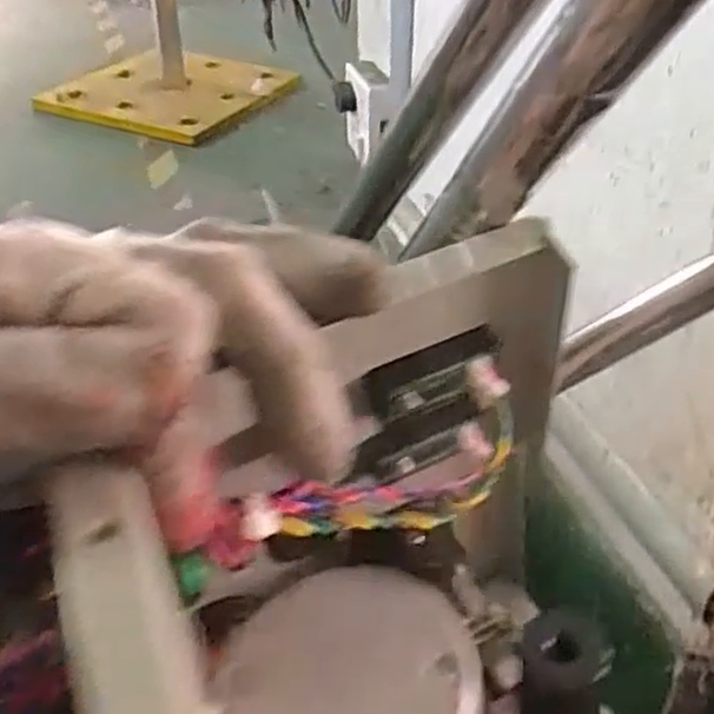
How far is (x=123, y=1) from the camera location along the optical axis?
6.437 feet

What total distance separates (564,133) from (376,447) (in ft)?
0.446

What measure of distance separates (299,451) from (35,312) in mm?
63

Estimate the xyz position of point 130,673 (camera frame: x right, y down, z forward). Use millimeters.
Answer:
(-37, 51, 149)

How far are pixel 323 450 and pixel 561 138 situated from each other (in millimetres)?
100

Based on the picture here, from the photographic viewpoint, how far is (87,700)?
145 mm

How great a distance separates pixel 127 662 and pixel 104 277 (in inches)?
3.00

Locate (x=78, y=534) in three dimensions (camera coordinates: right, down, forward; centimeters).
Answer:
(-5.3, 3.3, 16.7)

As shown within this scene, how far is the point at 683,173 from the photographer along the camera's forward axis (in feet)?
1.233

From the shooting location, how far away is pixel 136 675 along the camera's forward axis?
0.487 feet

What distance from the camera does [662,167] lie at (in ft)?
1.275

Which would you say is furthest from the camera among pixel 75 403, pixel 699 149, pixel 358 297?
pixel 699 149

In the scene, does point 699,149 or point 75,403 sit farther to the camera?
point 699,149

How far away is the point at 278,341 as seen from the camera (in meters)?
0.187

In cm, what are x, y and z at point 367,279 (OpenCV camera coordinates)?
(0.3, -1.9, 19.9)

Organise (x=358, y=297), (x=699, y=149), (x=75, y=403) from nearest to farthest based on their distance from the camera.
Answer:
(x=75, y=403), (x=358, y=297), (x=699, y=149)

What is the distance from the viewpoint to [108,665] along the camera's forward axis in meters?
0.149

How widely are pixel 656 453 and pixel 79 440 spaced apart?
0.356 m

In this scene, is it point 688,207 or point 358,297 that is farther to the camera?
point 688,207

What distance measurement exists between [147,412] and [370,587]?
84mm

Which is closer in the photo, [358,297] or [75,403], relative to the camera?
[75,403]

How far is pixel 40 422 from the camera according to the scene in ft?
0.538

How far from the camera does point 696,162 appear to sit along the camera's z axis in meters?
0.366
